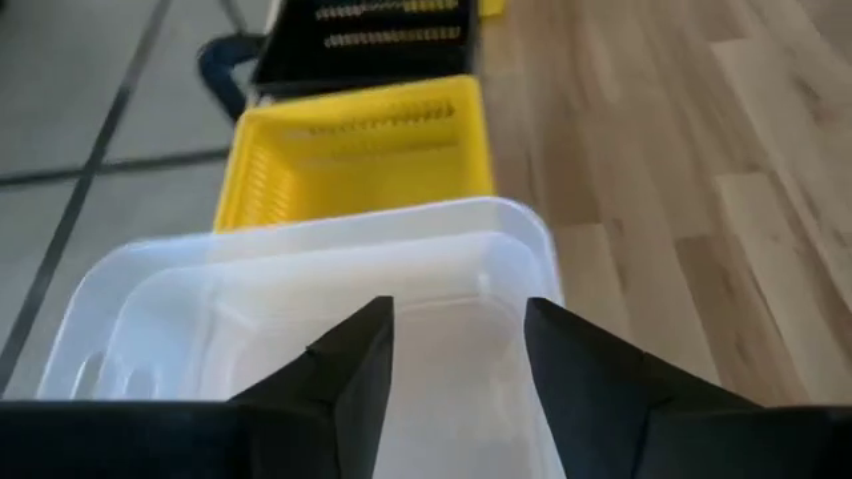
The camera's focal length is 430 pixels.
The approach depth from the fingertips to the yellow basket at [377, 148] is about 8.8 inches.
The lateral shift required before the jaws line up with the yellow basket at [377, 148] is 1.9 inches left.
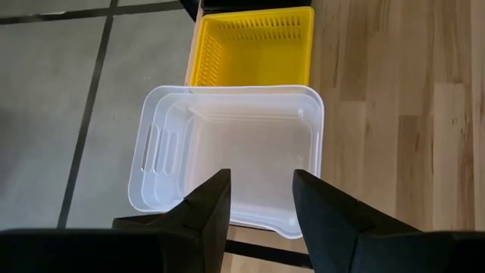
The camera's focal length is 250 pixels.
The approach depth from the fingertips to the yellow basket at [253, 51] is about 12.8 inches.
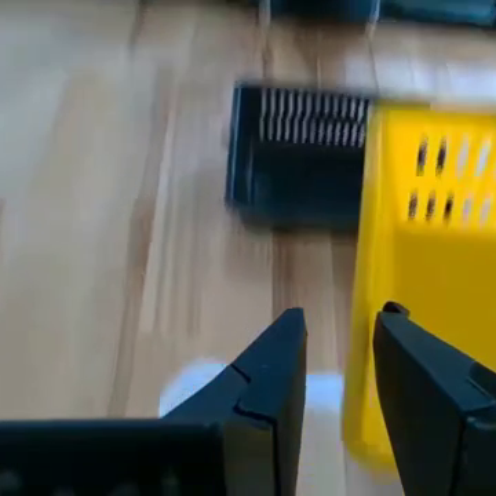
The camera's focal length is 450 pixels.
The approach depth from the fingertips to the black basket at [296, 153] is about 10.8 inches.
